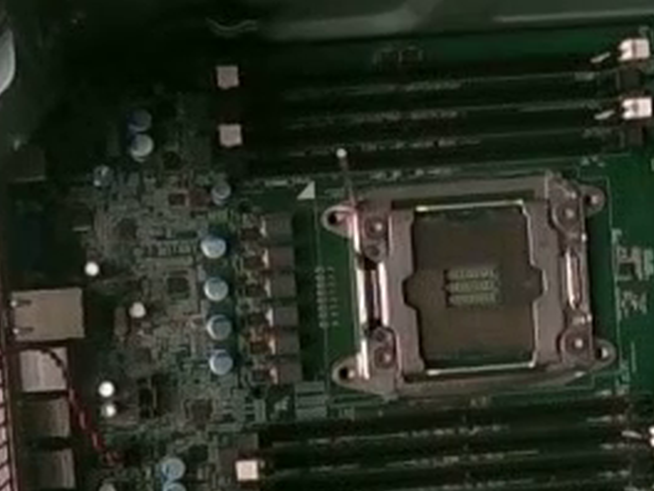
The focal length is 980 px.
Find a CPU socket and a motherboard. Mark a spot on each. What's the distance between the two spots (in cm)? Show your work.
CPU socket: pixel (471, 278), depth: about 35.2 cm
Motherboard: pixel (439, 348), depth: about 35.2 cm
Offset in the image plane: about 2.8 cm
Depth offset = 35.2 - 35.2 = 0.0 cm
Distance = sqrt(offset in the image plane^2 + depth offset^2) = sqrt(2.8^2 + 0.0^2) = 2.8 cm
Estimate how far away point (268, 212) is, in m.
0.354
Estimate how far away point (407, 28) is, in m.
0.349
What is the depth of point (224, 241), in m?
0.347
